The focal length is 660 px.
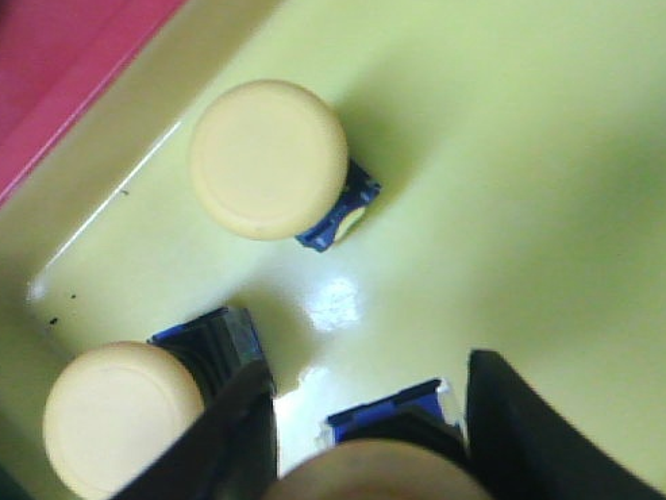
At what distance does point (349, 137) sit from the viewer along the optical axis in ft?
0.761

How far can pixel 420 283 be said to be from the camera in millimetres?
228

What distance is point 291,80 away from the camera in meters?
0.235

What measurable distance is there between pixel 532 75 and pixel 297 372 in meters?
0.130

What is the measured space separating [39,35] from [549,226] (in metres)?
0.195

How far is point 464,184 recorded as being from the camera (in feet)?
0.740

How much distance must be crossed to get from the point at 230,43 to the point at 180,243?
7.3cm

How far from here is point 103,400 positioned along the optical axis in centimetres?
16.4

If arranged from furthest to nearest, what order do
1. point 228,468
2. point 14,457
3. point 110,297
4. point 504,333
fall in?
point 110,297
point 504,333
point 14,457
point 228,468

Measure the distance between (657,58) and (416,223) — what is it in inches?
3.78

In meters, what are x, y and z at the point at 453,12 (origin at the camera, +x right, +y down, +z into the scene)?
(0.041, -0.082, 0.226)

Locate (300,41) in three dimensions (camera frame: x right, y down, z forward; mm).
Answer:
(-11, -74, 235)

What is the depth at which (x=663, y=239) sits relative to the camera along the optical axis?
0.704 feet

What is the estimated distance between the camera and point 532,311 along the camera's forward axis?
221mm

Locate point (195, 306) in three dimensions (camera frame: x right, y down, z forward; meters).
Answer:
(-0.049, 0.020, 0.240)

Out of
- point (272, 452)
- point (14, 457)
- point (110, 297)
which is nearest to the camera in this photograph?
point (272, 452)

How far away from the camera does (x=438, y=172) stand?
227 millimetres

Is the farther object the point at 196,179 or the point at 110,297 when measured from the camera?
the point at 110,297

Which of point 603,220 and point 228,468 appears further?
point 603,220

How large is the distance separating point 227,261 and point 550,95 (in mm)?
125

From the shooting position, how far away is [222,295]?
0.238 m

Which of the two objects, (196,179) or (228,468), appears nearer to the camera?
(228,468)

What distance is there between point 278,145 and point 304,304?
0.287 feet
